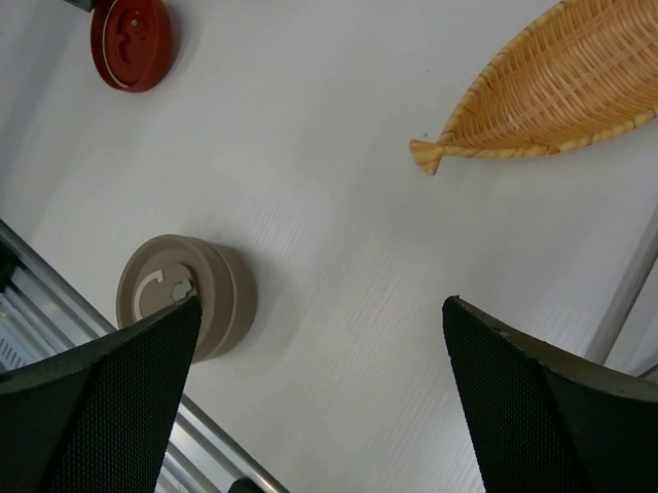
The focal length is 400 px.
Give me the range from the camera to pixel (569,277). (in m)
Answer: 0.291 metres
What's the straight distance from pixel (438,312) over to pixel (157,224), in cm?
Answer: 31.0 centimetres
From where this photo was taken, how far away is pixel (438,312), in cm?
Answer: 32.2 centimetres
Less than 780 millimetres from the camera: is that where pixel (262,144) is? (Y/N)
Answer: Y
